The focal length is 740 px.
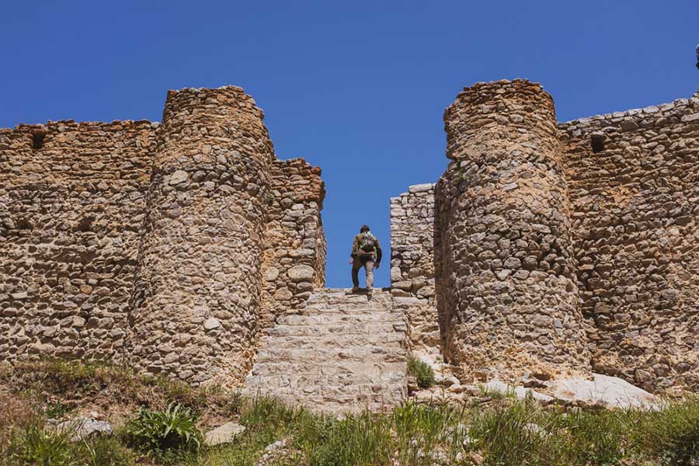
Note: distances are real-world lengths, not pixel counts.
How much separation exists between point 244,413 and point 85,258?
5.82 meters

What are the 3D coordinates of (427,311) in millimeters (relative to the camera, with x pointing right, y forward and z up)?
(1490, 14117, -1490)

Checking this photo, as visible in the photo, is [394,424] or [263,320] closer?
[394,424]

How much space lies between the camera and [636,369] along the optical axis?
496 inches

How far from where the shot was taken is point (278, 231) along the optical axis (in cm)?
1473

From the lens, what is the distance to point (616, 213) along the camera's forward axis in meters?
13.9

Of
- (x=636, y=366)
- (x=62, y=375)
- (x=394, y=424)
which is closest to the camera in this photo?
(x=394, y=424)

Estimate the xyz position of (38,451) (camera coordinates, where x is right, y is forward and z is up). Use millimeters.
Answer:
(-3451, 8203, -2425)

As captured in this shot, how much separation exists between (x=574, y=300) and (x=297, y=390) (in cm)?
517

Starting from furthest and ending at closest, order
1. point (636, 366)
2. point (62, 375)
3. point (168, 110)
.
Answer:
point (168, 110), point (636, 366), point (62, 375)

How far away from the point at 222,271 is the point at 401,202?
169 inches

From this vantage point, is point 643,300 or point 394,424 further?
point 643,300

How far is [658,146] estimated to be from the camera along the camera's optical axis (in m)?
14.1

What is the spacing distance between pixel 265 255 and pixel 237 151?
2.09 metres

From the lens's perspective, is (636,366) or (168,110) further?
(168,110)

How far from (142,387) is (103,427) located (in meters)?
1.51

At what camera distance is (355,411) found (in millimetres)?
10867

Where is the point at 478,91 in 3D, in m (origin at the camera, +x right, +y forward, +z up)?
(2.55, 14.55, 2.79)

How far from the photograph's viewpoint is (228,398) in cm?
1107

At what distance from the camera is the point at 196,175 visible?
13.9m

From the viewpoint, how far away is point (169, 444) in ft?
30.2

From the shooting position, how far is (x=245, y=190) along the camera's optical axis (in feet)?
46.5

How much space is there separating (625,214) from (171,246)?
27.5 ft
